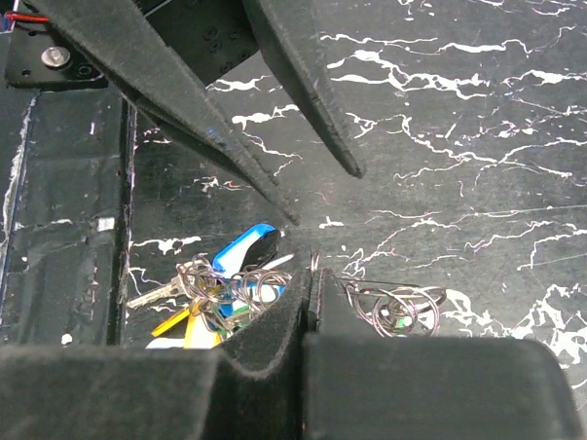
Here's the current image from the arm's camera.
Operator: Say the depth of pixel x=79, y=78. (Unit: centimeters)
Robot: 33 cm.
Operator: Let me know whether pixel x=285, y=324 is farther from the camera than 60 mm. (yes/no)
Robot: Yes.
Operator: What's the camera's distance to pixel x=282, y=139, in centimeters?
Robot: 32 cm.
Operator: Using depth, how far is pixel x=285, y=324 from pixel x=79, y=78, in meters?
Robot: 0.31 m.
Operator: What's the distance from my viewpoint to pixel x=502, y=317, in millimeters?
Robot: 262 mm.
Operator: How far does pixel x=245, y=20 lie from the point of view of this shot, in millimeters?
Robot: 177 mm.
